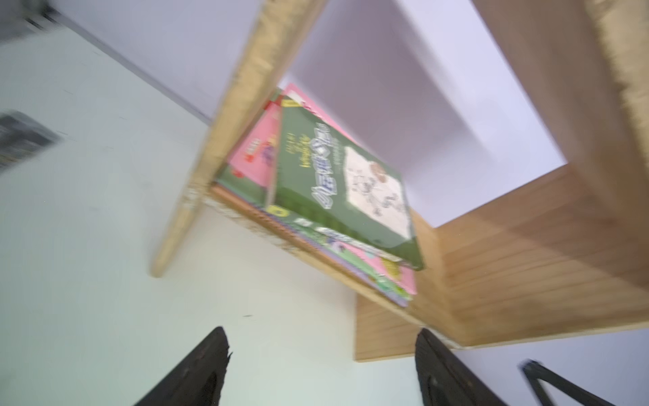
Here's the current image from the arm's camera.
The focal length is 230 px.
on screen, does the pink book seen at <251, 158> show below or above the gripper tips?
In the photo, the pink book seen at <251, 158> is above the gripper tips.
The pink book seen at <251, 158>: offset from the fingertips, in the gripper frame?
Go 61 mm to the left, 35 mm up and 130 mm forward.
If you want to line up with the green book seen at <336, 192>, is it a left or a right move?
For the green book seen at <336, 192>, it's right.
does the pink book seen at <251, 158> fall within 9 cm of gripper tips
no
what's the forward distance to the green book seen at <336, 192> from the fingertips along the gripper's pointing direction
The green book seen at <336, 192>: 146 mm.
